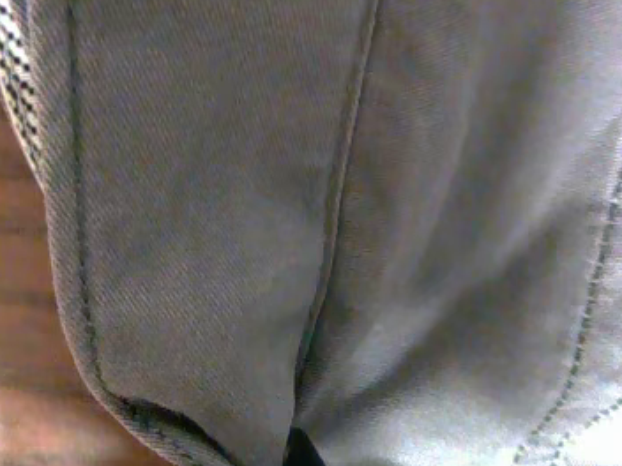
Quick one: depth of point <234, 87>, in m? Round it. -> 0.09 m
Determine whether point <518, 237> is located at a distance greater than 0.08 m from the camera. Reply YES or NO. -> YES
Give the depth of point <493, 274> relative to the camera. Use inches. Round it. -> 4 in
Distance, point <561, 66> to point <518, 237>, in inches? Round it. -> 1 in
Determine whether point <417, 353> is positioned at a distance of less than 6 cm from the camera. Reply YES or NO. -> NO
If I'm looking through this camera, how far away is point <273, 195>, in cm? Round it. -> 9 cm
